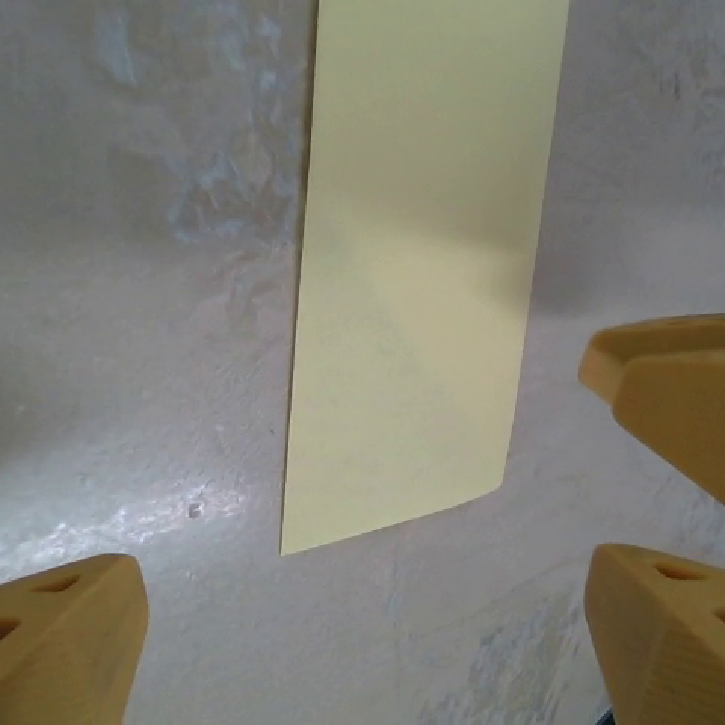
Please estimate how far the paper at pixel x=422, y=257 lies ahead of the gripper tips along its pointing axis. In inches, please. Number only.
Answer:
3.9
what's the side-to-side gap from the fingers to the paper
In inches, please. Number only. Positive means right.
Answer:
+0.7
